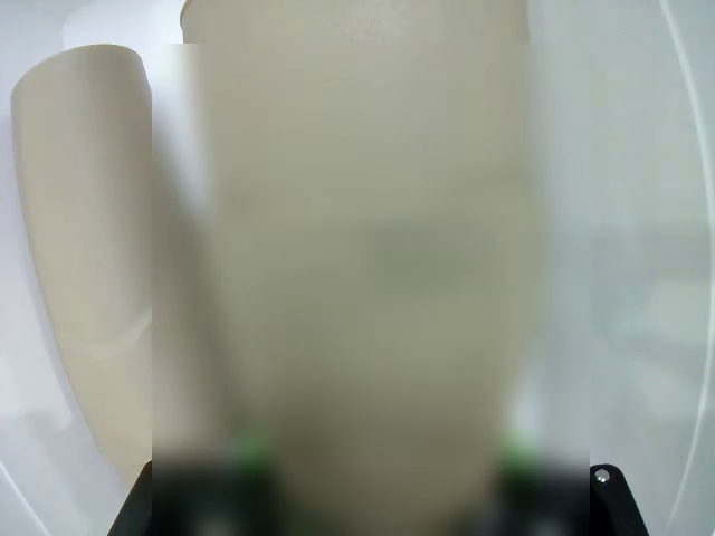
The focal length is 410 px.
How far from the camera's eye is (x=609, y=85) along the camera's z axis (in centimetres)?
22.7

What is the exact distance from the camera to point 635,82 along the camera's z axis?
217 mm

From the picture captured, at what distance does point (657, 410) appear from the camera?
0.254 m

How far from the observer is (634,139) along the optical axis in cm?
22.9
